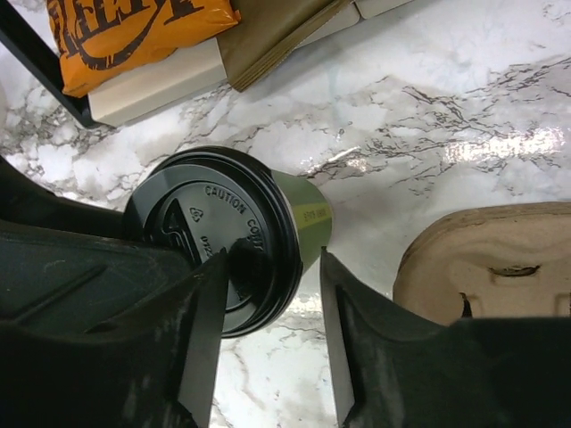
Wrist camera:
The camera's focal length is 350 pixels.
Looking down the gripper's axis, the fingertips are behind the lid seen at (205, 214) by 1.7 cm.
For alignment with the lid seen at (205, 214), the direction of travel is left.
